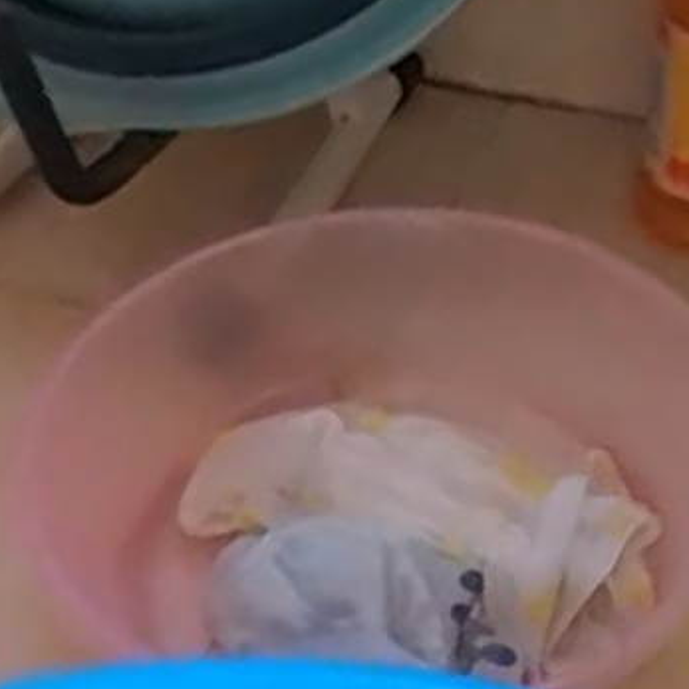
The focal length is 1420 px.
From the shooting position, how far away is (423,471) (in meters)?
0.637

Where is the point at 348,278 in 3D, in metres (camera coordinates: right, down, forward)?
(0.003, -0.032, 0.699)

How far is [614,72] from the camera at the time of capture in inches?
34.57

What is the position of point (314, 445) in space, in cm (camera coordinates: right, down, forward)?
(-1.3, 4.7, 66.0)

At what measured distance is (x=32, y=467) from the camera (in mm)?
688

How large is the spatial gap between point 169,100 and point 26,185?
18.5cm

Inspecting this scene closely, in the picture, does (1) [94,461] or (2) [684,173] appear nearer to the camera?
(1) [94,461]

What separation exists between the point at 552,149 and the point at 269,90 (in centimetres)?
31.1

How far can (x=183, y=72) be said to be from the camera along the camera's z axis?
0.683 metres

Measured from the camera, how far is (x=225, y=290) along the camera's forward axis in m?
0.725

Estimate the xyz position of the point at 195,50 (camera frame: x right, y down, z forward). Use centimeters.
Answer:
(-6.8, -13.6, 68.3)

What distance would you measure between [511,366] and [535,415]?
2.6cm

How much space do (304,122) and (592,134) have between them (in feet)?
0.613

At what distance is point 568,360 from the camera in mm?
653

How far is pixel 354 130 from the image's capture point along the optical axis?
899 millimetres

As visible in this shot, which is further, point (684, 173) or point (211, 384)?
point (684, 173)

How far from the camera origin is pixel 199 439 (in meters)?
0.678

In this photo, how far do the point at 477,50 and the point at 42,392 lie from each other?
383 mm

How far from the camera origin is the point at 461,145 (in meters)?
0.983

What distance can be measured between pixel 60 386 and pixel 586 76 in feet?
1.274
